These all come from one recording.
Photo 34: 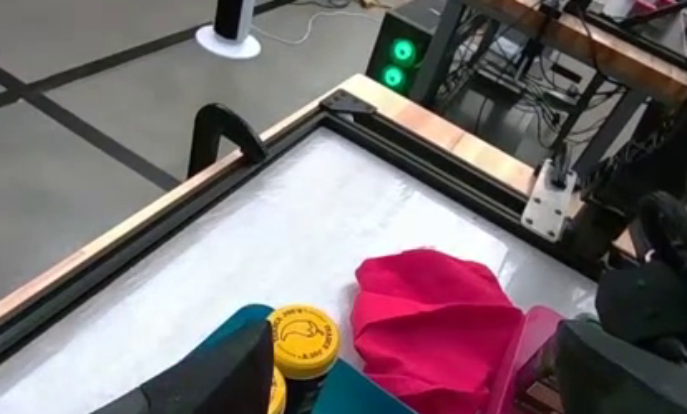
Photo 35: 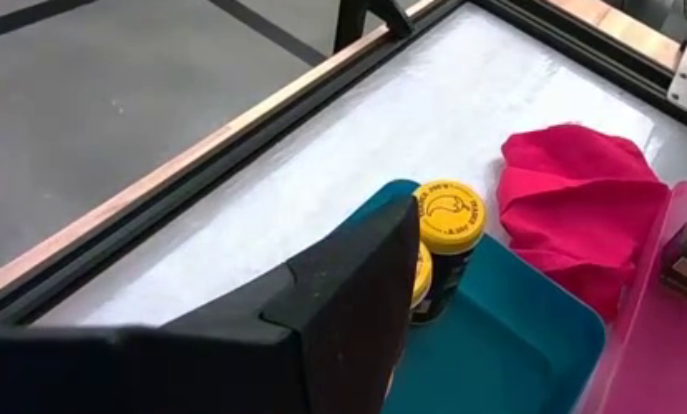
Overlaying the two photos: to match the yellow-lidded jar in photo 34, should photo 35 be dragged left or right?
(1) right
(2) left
(2) left
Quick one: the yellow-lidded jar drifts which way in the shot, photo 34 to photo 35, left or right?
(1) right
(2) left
(1) right
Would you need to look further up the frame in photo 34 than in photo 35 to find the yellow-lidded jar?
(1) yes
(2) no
(2) no
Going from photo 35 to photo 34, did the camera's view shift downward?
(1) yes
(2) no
(2) no
